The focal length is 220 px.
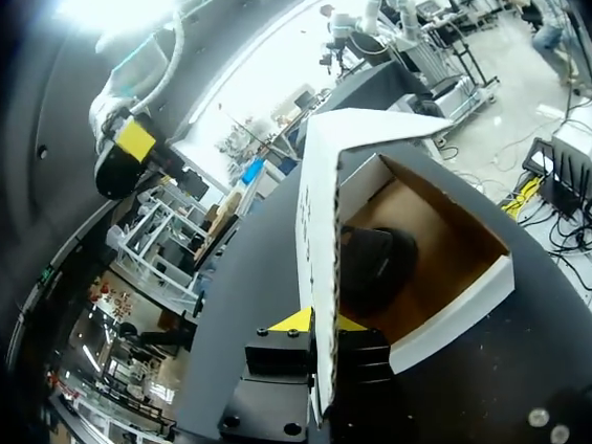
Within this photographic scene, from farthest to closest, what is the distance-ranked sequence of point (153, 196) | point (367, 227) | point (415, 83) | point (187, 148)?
point (187, 148) > point (153, 196) > point (415, 83) > point (367, 227)

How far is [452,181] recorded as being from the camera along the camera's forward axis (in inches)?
6.81

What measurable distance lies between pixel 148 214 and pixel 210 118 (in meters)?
2.63

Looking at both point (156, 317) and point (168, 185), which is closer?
point (156, 317)

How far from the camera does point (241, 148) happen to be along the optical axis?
15.578 feet

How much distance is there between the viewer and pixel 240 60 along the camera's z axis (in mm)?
3362

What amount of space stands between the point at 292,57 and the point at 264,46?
642mm

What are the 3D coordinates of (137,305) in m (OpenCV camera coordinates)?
(-2.441, 1.206, 2.538)

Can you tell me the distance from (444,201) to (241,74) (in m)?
4.90

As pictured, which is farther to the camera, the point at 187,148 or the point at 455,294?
the point at 187,148

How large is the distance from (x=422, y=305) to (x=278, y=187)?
2.127ft

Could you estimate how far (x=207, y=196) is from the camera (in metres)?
4.16

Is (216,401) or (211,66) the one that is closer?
(216,401)

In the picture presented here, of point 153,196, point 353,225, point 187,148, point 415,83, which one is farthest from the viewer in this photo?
point 187,148

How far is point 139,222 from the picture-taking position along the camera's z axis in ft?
8.80

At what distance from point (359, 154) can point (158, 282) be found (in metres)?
3.41

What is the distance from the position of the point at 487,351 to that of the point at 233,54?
4.83 m

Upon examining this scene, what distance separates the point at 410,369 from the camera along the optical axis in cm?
10.4

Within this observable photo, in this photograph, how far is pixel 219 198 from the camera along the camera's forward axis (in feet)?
14.37

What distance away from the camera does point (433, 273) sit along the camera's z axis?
14.2 centimetres

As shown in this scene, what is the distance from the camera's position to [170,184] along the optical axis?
3.56 meters

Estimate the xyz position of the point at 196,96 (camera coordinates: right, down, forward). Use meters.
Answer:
(-2.088, -2.561, 3.665)

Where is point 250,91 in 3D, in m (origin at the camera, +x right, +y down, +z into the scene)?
(-1.000, -2.740, 4.001)
